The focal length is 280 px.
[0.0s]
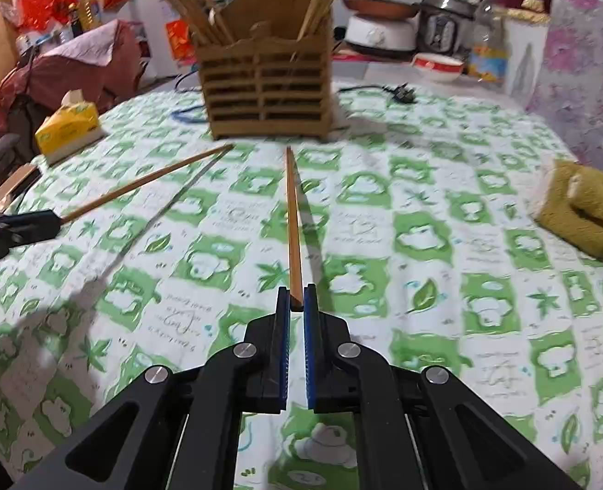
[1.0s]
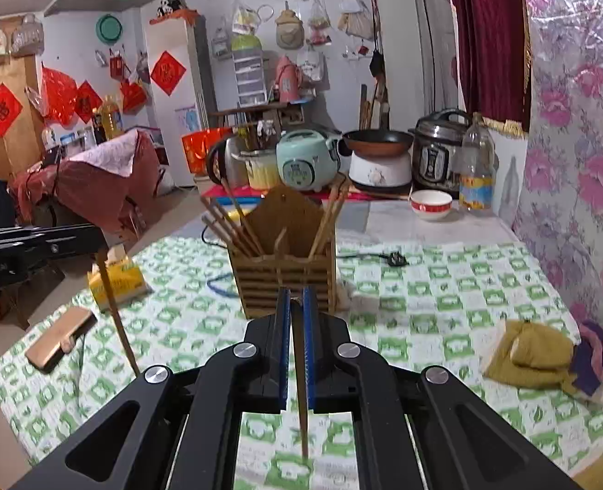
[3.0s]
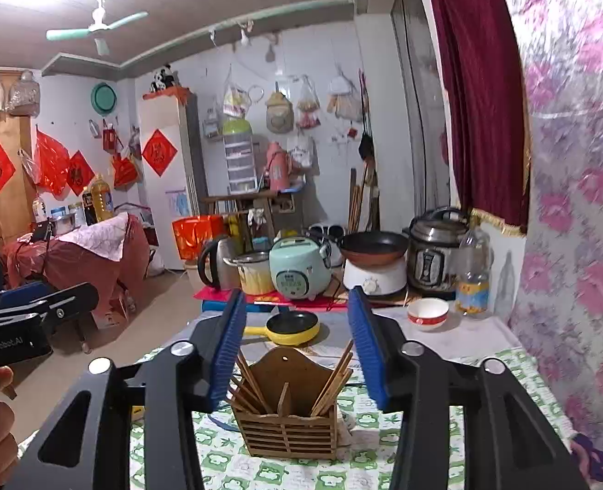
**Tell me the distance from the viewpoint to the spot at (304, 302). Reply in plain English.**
I'd say 1.016 m.

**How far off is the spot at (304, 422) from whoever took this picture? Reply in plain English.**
About 0.338 m.

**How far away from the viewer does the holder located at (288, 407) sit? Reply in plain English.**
I'd estimate 0.360 m.

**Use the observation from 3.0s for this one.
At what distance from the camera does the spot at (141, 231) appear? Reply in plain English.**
1.891 m.

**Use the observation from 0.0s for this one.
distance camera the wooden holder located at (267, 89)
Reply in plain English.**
The depth is 0.268 m.

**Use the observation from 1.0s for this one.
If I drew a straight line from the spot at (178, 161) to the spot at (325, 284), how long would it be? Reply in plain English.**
That's roughly 2.679 m.

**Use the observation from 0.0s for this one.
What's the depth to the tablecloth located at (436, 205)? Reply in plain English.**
Roughly 0.211 m.

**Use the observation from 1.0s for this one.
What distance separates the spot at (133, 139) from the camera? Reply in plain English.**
It's roughly 1.641 m from the lens.

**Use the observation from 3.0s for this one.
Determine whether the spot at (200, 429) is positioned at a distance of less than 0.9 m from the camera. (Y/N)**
Y.

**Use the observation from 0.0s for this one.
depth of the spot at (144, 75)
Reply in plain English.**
About 2.080 m from the camera.

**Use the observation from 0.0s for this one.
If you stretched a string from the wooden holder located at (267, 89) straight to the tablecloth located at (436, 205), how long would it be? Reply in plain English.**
Roughly 0.205 m.

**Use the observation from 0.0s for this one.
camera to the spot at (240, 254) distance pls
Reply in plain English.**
0.186 m or so.

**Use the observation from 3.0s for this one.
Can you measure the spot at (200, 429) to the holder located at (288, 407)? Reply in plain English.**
approx 0.216 m

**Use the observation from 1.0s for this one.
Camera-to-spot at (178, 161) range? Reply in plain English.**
Estimated at 2.573 m.

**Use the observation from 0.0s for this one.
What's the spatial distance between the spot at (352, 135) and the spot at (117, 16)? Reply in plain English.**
roughly 3.262 m

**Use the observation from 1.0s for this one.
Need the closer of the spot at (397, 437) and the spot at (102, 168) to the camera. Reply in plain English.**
The spot at (397, 437) is nearer the lens.

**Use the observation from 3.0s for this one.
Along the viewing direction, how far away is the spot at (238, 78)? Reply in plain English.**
2.287 m from the camera.

